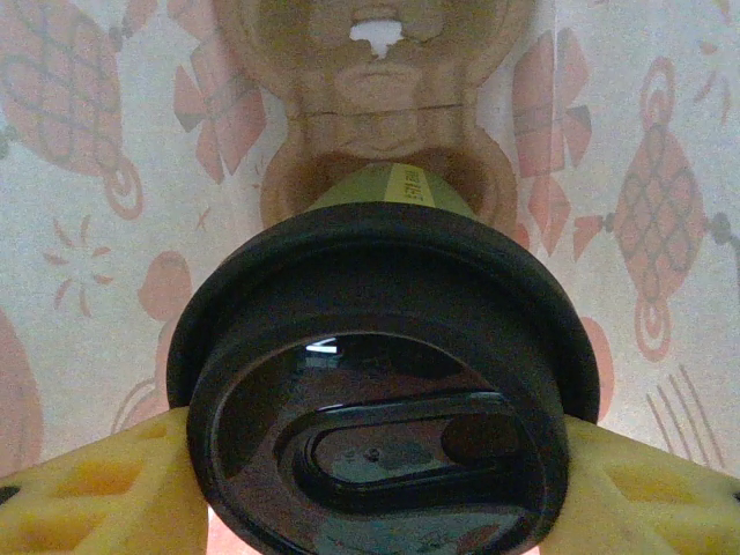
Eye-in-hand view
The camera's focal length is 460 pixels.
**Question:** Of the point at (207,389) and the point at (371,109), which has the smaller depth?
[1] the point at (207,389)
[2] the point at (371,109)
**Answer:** [1] the point at (207,389)

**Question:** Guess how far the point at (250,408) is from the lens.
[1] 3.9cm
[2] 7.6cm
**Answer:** [2] 7.6cm

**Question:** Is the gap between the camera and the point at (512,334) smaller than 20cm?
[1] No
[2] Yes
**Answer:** [2] Yes

